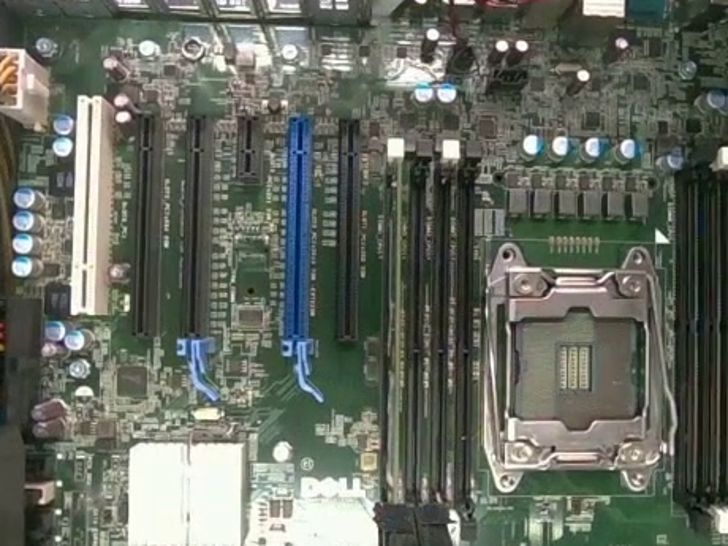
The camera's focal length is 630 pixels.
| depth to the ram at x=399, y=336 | 10.1 inches |
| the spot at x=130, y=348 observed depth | 10.1 inches |
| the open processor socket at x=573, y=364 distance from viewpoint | 10.1 inches |
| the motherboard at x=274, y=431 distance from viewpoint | 10.0 inches |
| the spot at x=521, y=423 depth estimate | 10.0 inches |
